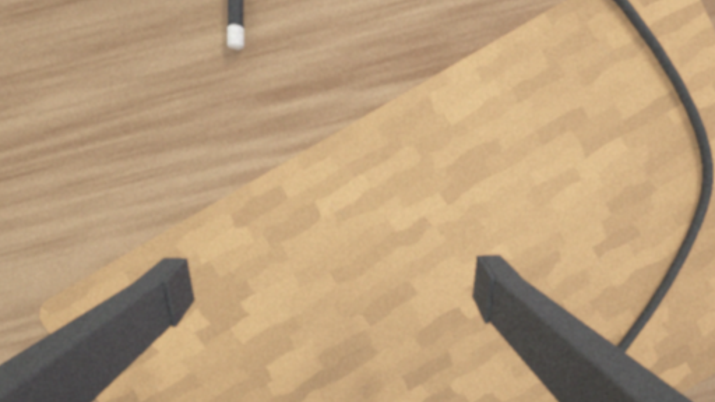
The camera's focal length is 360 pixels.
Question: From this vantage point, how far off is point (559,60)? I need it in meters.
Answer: 0.191 meters.

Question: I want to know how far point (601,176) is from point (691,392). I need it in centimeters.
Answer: 14.8 centimeters.

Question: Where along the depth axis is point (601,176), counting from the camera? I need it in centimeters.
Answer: 20.0 centimeters.

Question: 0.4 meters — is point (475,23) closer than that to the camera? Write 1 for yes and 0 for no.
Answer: 1

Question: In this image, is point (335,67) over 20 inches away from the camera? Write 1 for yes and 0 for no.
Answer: 0

